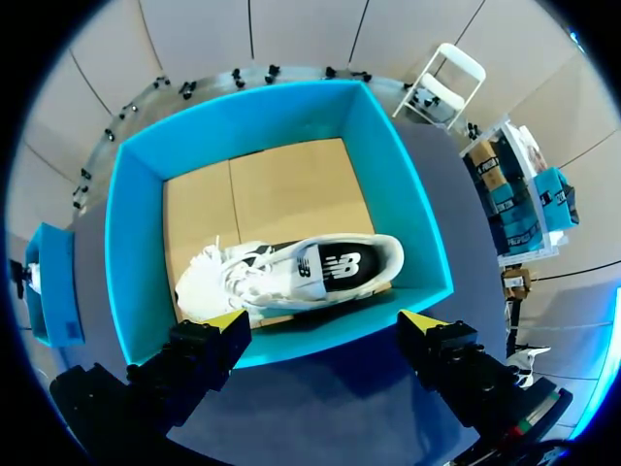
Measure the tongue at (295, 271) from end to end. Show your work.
Physical size ≈ 4.2 cm
Endpoints: (293, 256), (301, 299)
Apparent size = √((301 - 293)² + (299 - 256)²) = 44 px
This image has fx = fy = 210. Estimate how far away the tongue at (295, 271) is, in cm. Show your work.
Distance from the camera = focal length × physical size / apparent size = 210 × 4.2 / 44 = 20.0 cm
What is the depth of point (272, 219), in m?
0.307
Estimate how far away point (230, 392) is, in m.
0.240
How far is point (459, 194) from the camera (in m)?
0.380
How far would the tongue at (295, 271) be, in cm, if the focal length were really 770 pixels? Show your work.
Distance from the camera = focal length × physical size / apparent size = 770 × 4.2 / 44 = 73.5 cm
